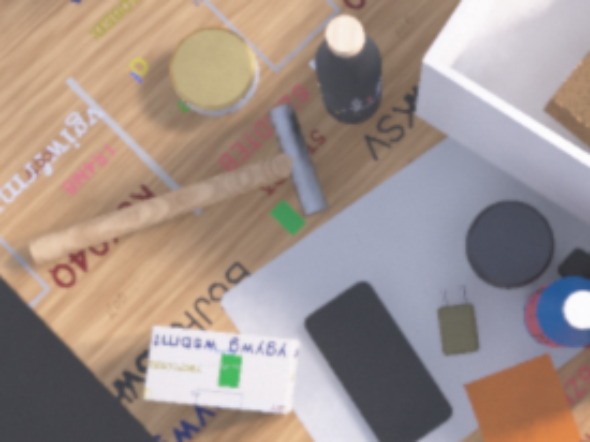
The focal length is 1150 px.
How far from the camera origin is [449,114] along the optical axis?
1.06m

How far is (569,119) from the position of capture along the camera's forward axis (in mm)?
1099

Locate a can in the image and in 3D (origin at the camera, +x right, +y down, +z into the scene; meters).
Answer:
(213, 71), at (-0.079, -0.146, 1.139)

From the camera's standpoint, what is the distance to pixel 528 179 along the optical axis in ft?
3.63

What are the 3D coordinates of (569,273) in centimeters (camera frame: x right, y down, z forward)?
(26.5, 5.1, 109.8)

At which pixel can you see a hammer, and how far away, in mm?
(202,194), 1136 mm

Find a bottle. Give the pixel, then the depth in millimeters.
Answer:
(348, 71), 989 millimeters

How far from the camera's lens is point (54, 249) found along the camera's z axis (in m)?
1.14

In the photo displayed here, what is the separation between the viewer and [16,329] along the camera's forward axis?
6.798 ft

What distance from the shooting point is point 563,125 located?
3.723 ft

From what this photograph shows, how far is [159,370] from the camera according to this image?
107.0 centimetres

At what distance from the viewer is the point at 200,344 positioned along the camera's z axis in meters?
1.07
